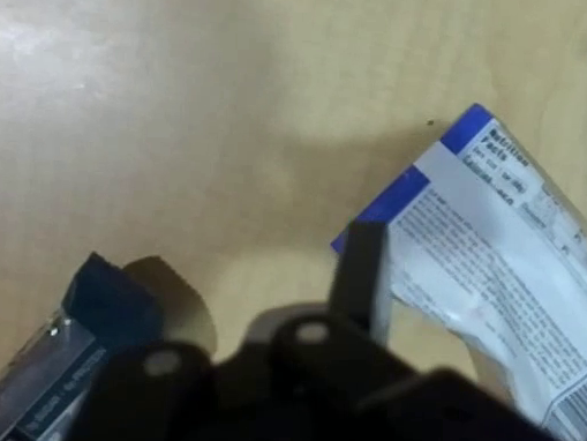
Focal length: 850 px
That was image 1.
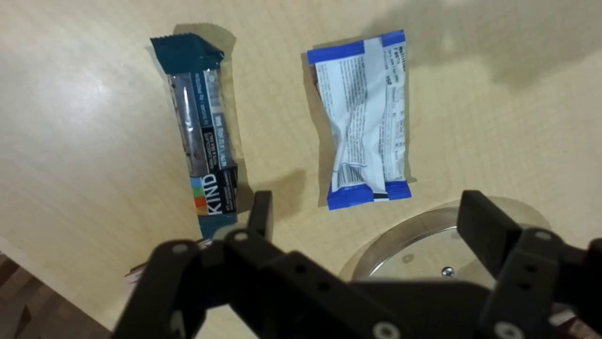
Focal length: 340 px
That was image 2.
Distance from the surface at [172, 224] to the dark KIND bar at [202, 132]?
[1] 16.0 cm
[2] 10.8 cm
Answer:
[2]
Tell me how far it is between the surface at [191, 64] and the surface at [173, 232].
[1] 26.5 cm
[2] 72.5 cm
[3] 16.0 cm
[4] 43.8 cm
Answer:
[3]
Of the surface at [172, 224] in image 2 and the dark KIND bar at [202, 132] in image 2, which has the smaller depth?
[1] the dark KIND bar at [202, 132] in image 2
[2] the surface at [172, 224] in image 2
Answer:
[1]
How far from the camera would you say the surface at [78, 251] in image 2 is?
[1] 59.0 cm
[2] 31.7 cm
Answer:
[2]
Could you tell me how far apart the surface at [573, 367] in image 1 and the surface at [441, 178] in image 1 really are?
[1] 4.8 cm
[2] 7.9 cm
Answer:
[2]
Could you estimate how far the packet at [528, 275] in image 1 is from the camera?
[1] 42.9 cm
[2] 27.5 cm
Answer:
[2]
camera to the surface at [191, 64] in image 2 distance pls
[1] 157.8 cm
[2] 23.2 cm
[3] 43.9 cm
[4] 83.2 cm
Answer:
[2]
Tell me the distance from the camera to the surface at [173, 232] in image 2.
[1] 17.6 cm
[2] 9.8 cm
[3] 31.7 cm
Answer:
[3]
